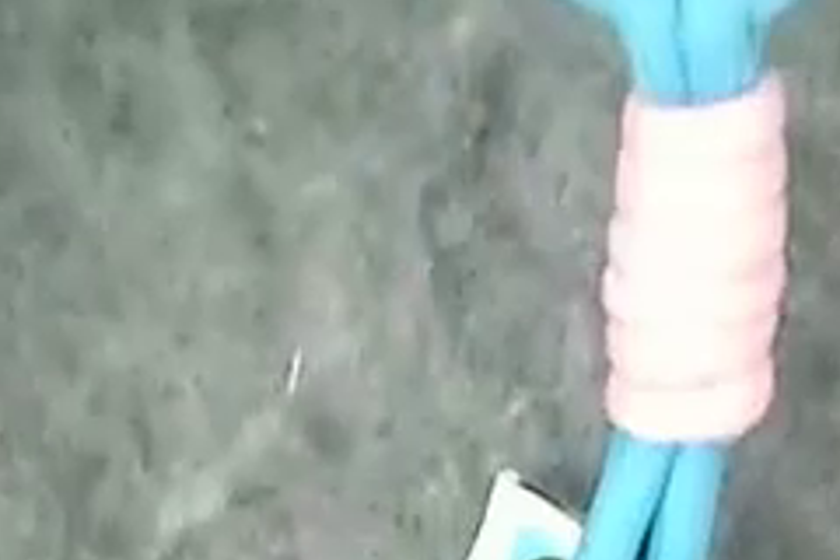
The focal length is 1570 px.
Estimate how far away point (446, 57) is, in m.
0.165
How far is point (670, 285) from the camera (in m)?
0.133
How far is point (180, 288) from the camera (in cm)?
16.6
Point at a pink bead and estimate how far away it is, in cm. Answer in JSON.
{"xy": [698, 236], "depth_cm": 13.1}
